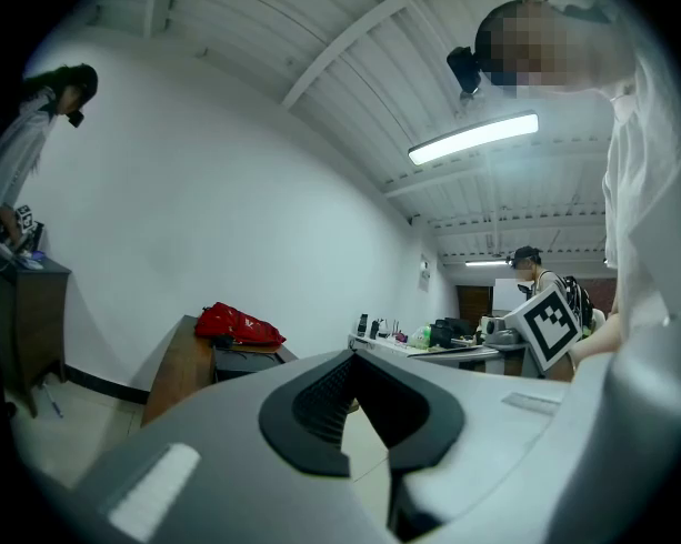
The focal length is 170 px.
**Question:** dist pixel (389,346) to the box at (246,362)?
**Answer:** 131.2 cm

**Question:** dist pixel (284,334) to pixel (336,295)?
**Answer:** 62.1 cm

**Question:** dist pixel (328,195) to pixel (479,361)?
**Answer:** 173.6 cm

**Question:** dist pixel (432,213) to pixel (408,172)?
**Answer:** 103.5 cm

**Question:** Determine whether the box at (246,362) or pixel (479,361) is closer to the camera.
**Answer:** pixel (479,361)

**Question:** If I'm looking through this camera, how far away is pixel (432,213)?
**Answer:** 265.2 cm

